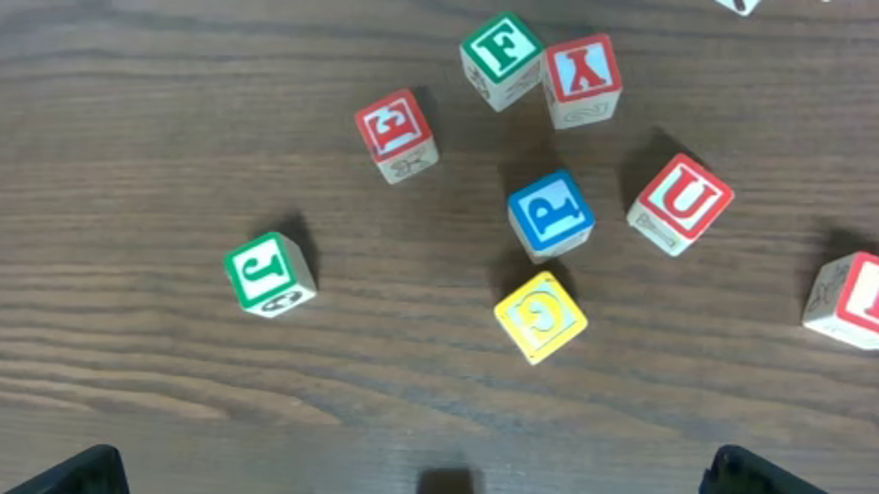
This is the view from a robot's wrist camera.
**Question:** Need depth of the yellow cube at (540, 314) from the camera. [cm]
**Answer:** 25.9 cm or so.

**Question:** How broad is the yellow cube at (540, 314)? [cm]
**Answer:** Something like 3.1 cm.

